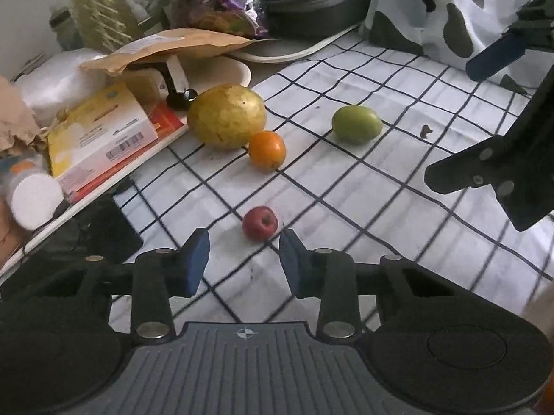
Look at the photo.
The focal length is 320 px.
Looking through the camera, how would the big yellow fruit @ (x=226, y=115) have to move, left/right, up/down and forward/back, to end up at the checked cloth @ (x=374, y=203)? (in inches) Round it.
right 4, down 2 and back 2

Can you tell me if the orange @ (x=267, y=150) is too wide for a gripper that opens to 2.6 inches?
No.

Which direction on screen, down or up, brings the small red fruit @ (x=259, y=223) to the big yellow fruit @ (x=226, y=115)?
up

